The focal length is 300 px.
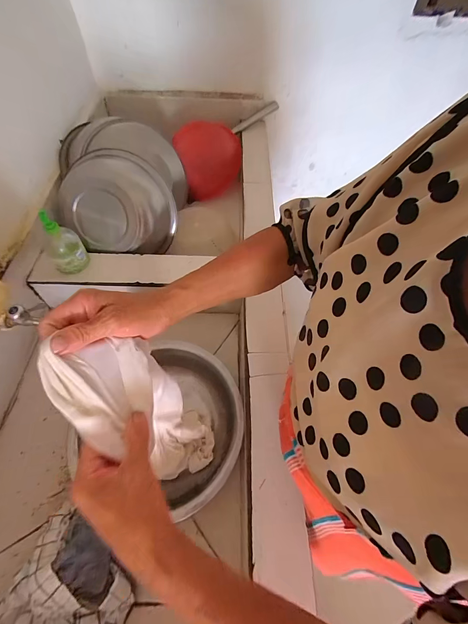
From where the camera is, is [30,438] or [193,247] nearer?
[30,438]

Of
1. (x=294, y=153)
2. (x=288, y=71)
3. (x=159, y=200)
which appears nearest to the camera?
(x=159, y=200)

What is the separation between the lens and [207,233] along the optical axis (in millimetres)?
959

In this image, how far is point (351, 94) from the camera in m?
1.222

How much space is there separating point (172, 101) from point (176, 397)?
1.255m

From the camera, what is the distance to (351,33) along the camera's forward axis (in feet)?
3.400

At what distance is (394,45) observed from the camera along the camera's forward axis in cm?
107.4

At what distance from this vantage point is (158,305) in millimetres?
326

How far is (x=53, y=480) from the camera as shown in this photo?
2.172ft

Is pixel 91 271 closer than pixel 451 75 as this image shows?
Yes

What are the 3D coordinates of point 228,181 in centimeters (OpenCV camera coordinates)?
(-2.2, -54.7, 121.7)

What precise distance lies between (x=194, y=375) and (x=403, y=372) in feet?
1.968

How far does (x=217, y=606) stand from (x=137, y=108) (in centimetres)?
154.0

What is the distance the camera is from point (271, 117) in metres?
1.252

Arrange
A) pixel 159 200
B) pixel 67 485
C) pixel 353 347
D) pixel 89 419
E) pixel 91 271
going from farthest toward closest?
pixel 159 200
pixel 91 271
pixel 67 485
pixel 89 419
pixel 353 347

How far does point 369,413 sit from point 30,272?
0.848 metres

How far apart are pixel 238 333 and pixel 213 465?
32.1cm

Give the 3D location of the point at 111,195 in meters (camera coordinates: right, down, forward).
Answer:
(-0.327, -0.312, 0.783)

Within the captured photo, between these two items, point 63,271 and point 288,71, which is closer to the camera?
point 63,271

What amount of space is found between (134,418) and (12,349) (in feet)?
2.019

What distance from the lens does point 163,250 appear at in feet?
3.037

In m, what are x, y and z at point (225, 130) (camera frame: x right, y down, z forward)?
(-0.035, -0.721, 1.147)

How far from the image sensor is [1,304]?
55.8cm
